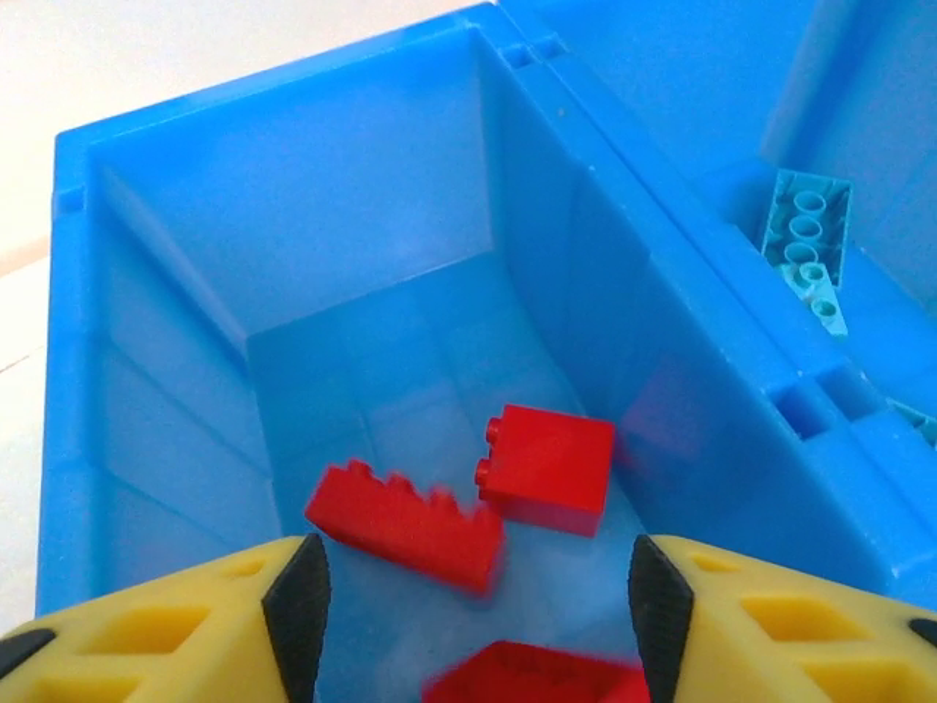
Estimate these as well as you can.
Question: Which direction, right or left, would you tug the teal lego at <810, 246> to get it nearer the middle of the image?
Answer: left

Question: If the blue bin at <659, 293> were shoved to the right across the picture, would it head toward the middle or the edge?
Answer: the edge

